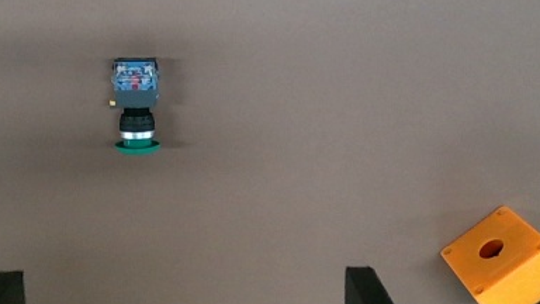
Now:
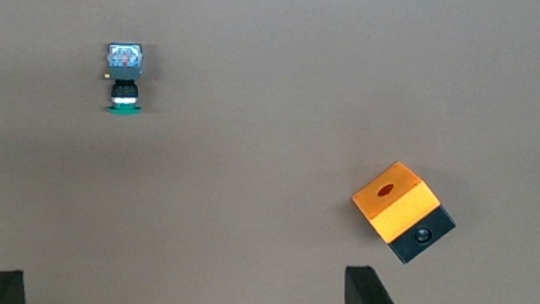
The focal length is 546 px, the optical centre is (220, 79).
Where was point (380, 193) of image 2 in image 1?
[483, 253]
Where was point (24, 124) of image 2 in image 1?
[10, 164]
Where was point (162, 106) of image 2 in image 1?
[187, 137]
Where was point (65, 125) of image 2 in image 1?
[62, 165]
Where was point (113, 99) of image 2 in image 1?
[122, 133]
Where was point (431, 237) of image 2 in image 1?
out of view
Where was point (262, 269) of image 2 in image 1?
out of view
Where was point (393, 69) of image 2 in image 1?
[498, 83]
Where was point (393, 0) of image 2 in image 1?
out of view
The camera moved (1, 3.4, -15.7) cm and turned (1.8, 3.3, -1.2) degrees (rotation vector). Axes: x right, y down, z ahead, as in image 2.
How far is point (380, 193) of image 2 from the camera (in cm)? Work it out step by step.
Match in image 1: (483, 253)
Lens distortion: small
With the camera's turn undone = (483, 253) rotated by (-1.8, -3.3, 1.2) degrees = (444, 272)
Disparity in y = 272 - 193 = 79 px
Pixels from centre = 272 - 79 = 193 px
Depth = (focal length · move down - pixels from centre · move ahead) / disparity = (546 · 3.4 - 193 · (-15.7)) / 79 = (1856.4 - (-3030.1)) / 79 = 4886.5 / 79 = 61.9 cm
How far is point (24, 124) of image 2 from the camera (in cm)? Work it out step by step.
Match in image 1: (10, 164)
Lens distortion: small
With the camera's turn undone = (10, 164) rotated by (-1.8, -3.3, 1.2) degrees = (-30, 179)
Disparity in y = 179 - 124 = 55 px
Pixels from centre = 179 - 79 = 100 px
Depth = (focal length · move down - pixels from centre · move ahead) / disparity = (546 · 3.4 - 100 · (-15.7)) / 55 = (1856.4 - (-1570)) / 55 = 3426.4 / 55 = 62.3 cm
